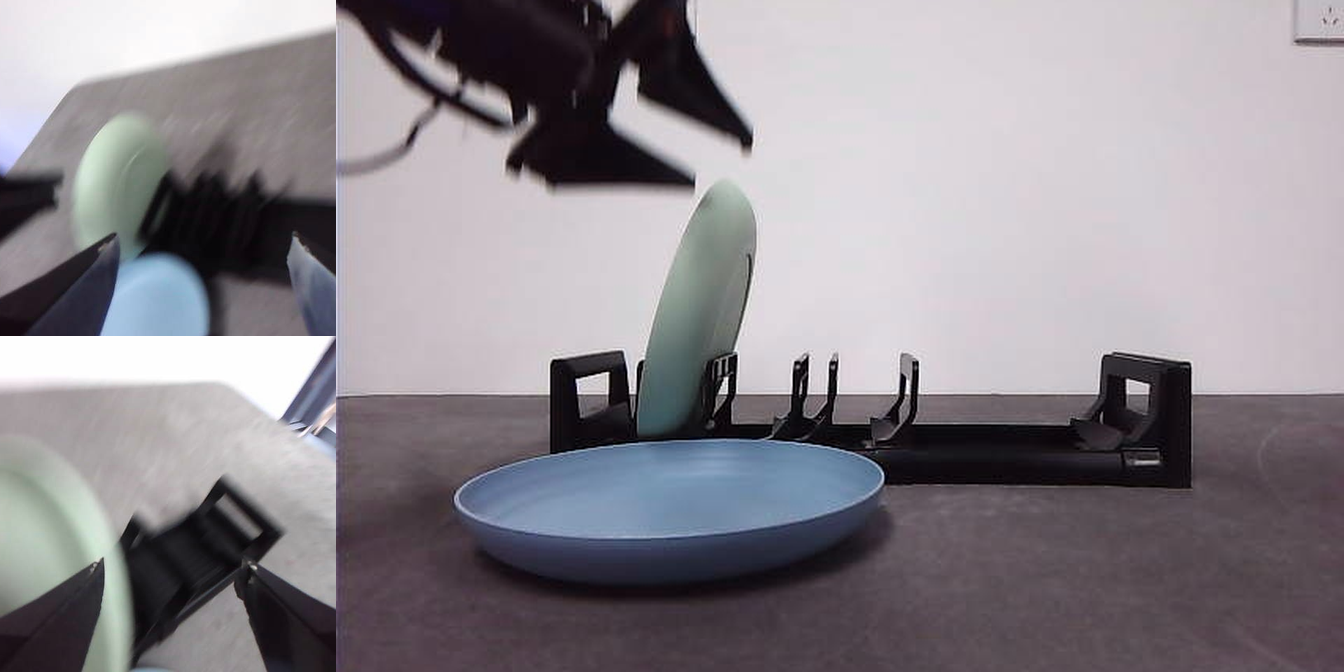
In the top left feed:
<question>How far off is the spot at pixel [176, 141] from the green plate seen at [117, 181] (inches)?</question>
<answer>11</answer>
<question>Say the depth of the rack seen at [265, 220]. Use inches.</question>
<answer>18</answer>
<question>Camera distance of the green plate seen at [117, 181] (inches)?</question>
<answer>17</answer>
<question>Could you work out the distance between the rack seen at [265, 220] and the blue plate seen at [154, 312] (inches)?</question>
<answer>7</answer>
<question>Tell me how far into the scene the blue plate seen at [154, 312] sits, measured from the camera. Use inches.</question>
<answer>19</answer>
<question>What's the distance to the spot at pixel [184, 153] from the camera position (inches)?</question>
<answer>25</answer>
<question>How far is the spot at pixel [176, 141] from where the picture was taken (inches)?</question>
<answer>27</answer>
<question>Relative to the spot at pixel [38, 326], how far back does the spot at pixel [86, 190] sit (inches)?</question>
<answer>13</answer>
